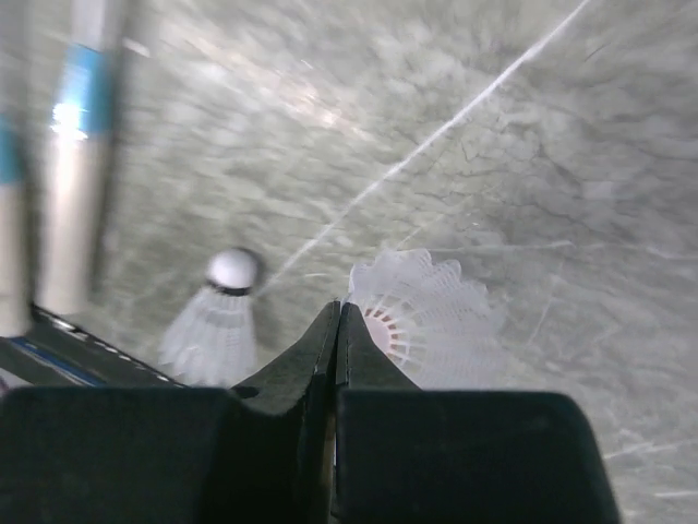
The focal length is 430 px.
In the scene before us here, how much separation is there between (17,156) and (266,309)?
0.195 meters

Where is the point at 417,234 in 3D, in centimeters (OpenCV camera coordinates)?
(3.3, -1.4, 23.4)

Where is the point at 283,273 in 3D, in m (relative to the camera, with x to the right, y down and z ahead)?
(-0.047, 0.009, 0.274)

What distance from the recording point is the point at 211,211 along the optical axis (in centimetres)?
26.6

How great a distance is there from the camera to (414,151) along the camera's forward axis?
211 mm

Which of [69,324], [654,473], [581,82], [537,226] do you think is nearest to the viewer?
[581,82]

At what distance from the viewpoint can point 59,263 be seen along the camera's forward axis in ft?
0.977

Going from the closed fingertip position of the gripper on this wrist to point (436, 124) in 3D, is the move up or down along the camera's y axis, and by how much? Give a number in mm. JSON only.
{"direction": "up", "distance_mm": 82}

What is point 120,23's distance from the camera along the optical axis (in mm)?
222

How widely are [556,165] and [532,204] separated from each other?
0.021 m

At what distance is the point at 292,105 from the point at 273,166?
0.036 metres

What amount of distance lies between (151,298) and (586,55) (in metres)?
0.313

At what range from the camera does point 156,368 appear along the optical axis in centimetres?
36.7

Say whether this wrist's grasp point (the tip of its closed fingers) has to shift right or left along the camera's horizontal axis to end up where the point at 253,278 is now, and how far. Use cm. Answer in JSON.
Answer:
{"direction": "left", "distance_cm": 5.9}

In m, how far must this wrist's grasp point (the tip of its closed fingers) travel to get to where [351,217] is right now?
0.100

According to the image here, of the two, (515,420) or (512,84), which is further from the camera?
(512,84)

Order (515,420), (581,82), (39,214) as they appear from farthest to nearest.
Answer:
1. (39,214)
2. (581,82)
3. (515,420)

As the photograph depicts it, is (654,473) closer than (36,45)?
No

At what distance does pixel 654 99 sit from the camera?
173 mm

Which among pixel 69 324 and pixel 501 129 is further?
pixel 69 324

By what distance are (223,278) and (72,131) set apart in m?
0.115

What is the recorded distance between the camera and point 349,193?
0.765 ft

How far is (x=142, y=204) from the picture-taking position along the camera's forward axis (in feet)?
0.917

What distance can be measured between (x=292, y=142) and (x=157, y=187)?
102 mm

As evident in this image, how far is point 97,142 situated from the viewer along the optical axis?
0.245 metres

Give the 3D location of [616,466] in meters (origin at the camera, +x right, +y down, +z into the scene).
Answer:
(0.169, 0.134, 0.275)

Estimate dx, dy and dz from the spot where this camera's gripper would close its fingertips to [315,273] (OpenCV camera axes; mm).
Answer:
(-20, -10, 117)
